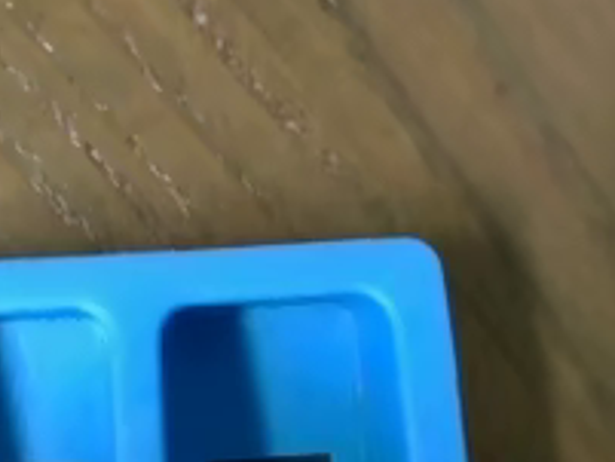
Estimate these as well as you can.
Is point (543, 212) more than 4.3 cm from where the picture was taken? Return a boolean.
True
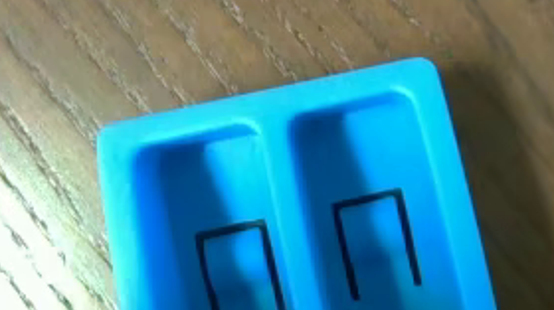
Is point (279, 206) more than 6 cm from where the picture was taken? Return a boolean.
True
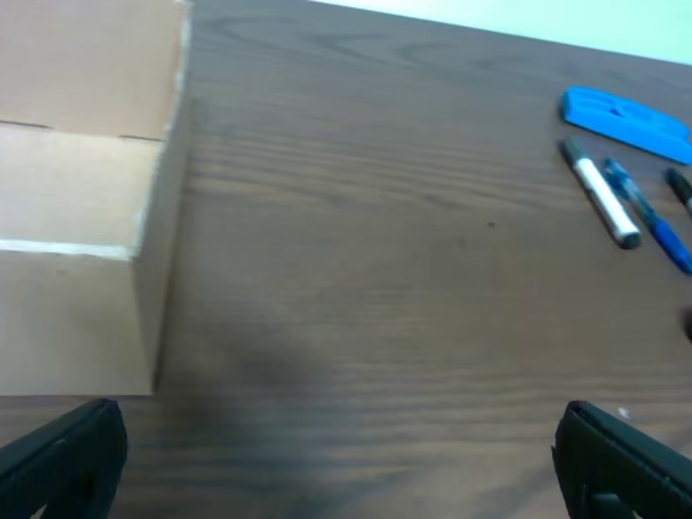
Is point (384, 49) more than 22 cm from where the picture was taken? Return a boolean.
True
